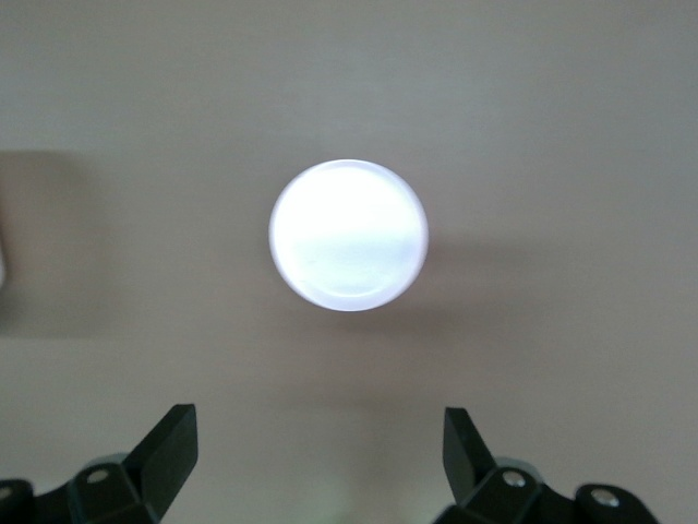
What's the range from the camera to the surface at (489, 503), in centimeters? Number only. 9.6
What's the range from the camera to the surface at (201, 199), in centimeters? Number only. 53.7
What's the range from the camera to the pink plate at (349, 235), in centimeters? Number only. 52.4
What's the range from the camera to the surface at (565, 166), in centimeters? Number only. 48.9
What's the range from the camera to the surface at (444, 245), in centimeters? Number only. 52.1
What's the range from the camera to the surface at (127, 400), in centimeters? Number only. 61.1
